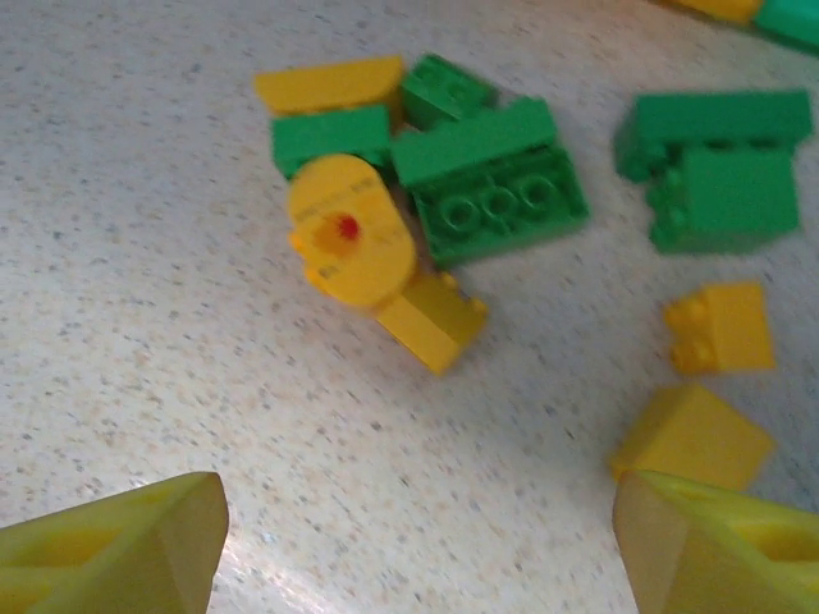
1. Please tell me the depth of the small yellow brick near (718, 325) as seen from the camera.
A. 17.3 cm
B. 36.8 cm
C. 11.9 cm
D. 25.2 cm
A
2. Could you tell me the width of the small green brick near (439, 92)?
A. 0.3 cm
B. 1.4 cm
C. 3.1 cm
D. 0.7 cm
C
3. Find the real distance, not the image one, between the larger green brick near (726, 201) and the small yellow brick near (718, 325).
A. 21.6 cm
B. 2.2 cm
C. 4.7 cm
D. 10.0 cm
C
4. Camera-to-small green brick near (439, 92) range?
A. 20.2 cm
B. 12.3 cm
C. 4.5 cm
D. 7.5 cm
A
